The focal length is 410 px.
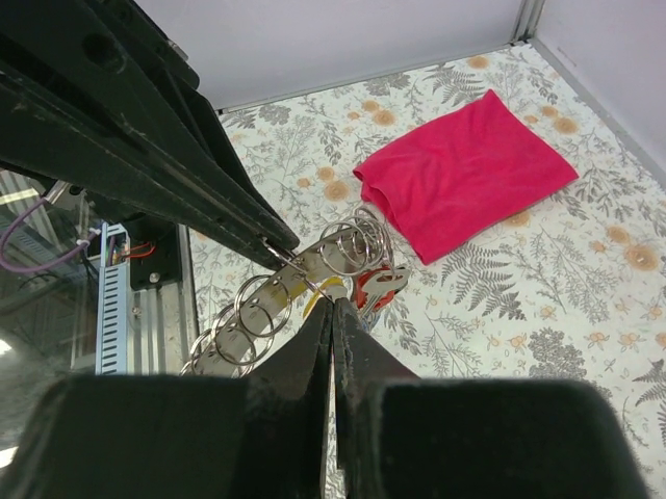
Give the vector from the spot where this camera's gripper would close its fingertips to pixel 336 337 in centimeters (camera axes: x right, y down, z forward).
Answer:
(0.1, 0.3, -4.4)

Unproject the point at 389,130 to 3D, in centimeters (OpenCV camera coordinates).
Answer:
(9.1, -21.2, 69.7)

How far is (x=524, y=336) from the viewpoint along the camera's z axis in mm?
497

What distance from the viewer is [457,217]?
22.36 inches

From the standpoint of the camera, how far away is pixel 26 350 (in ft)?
1.745

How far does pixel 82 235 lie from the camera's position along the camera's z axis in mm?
619

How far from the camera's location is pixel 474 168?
62.0 cm

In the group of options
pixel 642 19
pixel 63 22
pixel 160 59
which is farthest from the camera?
pixel 642 19

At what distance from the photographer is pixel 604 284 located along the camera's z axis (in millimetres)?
526

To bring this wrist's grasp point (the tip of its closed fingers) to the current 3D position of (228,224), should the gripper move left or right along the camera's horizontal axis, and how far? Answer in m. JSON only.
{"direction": "left", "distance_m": 0.035}

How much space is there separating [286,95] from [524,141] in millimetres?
440

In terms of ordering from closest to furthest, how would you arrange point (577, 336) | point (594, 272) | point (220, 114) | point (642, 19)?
point (577, 336) < point (594, 272) < point (642, 19) < point (220, 114)

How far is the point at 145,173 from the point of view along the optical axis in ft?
0.388

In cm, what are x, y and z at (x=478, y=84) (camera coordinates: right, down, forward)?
(26.1, -31.3, 74.6)

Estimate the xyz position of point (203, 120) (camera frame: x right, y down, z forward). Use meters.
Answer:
(-0.054, -0.054, 0.164)

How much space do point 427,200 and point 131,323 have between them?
44.0 cm

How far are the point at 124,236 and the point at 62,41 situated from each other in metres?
0.581

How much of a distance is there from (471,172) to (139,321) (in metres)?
0.520

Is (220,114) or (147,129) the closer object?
(147,129)

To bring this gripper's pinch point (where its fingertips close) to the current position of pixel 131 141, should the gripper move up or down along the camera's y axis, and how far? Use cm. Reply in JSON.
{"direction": "up", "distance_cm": 5.1}

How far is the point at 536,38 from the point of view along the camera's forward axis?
0.822 metres

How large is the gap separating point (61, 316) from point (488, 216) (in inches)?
23.98

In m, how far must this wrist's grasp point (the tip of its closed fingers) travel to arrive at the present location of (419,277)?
0.416

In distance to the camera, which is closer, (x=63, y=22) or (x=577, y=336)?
(x=63, y=22)

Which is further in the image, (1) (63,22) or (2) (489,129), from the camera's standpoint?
(2) (489,129)

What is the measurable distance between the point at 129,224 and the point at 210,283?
13.7 cm

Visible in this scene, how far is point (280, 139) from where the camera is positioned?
27.74 inches
